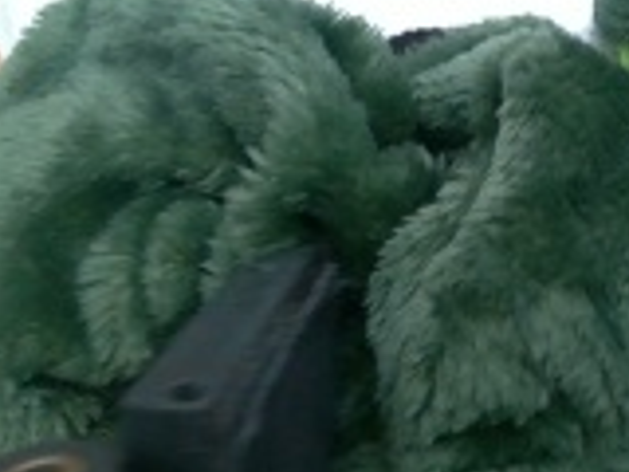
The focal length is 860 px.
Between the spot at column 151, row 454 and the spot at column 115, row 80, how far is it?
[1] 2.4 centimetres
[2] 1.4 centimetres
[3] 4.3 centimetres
[3]

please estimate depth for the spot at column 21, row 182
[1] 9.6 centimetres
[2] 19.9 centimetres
[1]

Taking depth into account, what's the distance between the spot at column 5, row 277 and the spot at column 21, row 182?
1.0 centimetres

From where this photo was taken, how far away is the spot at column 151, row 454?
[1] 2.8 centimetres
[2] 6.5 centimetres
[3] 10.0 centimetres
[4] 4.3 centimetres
[2]

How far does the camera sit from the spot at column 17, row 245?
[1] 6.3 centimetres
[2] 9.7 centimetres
[2]

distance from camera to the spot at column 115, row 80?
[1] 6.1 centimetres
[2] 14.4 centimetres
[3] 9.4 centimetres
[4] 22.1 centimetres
[3]

